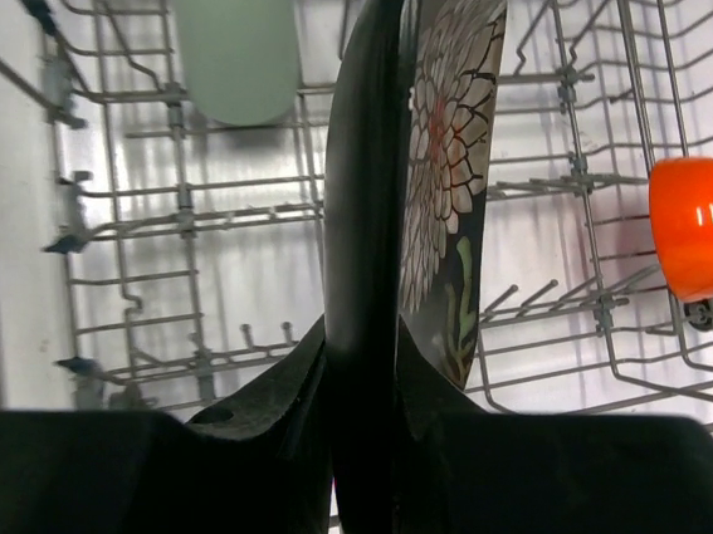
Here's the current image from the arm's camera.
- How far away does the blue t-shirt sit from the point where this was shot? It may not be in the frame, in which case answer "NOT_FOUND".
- NOT_FOUND
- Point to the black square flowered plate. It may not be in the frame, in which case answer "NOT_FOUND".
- (452, 151)
